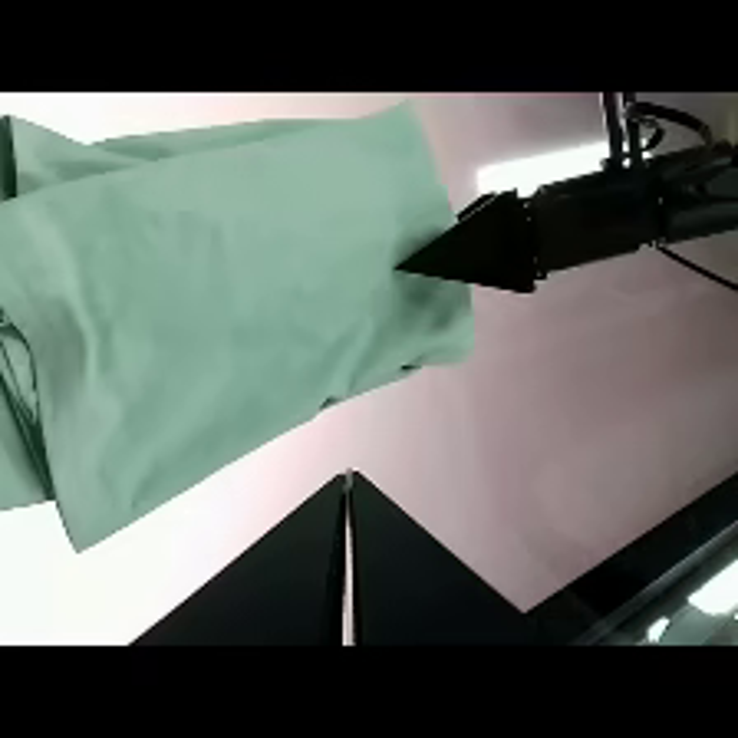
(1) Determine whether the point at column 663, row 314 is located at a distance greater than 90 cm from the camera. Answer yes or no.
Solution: No
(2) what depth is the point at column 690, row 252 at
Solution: Approx. 72.7 cm
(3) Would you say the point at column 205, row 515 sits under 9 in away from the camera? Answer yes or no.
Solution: No
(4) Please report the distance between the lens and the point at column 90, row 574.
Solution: Approx. 41.7 cm
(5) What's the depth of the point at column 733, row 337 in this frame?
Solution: Approx. 75.5 cm
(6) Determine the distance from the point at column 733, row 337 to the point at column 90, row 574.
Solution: Approx. 62.5 cm
